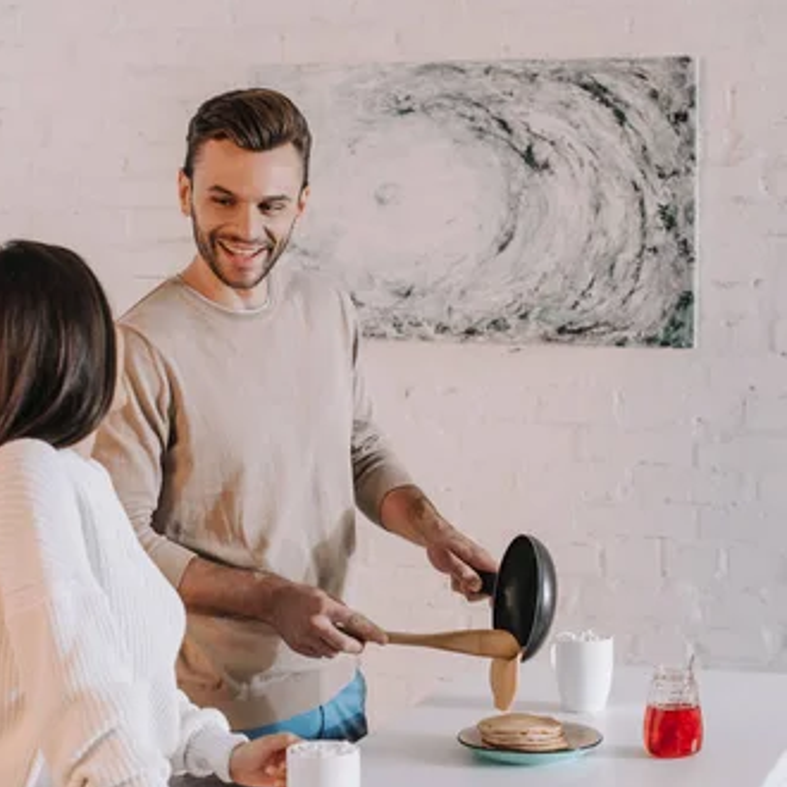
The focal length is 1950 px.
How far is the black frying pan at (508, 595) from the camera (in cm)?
264.8
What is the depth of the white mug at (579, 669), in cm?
279.9
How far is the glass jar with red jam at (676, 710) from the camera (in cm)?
254.3
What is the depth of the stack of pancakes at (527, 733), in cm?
255.3
